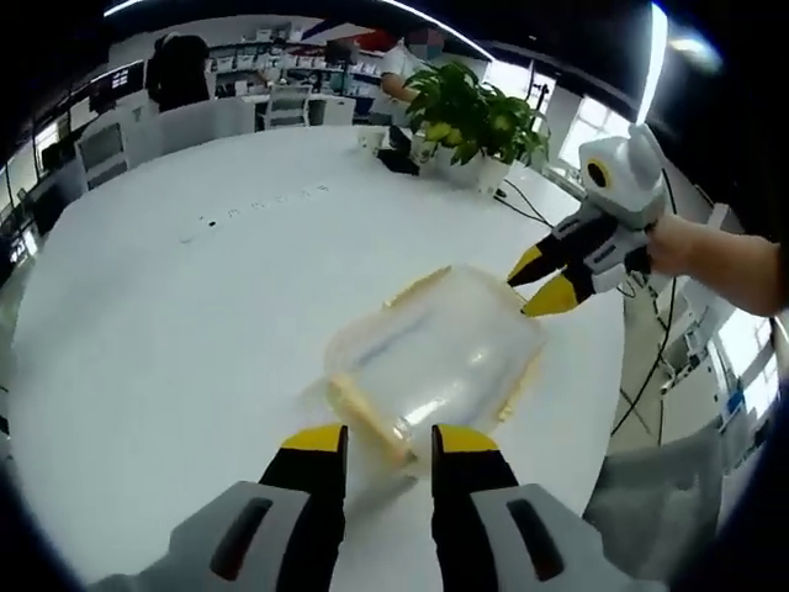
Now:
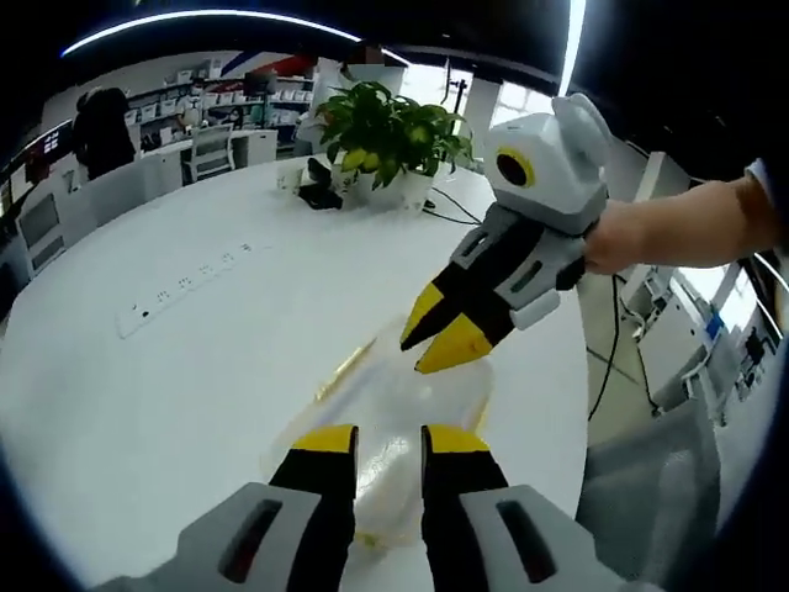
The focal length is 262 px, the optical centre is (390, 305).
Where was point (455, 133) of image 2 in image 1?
[535, 130]
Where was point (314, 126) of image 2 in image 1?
[392, 103]
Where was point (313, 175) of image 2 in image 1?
[393, 143]
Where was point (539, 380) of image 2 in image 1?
[575, 374]
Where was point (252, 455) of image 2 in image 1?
[288, 368]
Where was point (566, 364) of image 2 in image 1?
[602, 369]
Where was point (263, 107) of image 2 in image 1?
[342, 76]
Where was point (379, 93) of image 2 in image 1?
[466, 76]
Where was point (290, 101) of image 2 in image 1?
[371, 75]
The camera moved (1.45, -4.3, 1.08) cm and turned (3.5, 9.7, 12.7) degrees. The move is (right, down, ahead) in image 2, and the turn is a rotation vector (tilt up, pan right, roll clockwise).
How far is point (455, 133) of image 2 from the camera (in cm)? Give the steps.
Same point in image 1: (535, 130)
Lens distortion: too large to triangulate
Depth by eye: about 50.7 cm
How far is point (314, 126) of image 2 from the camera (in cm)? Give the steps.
Same point in image 1: (392, 103)
Lens distortion: too large to triangulate
Depth by eye: about 108.5 cm
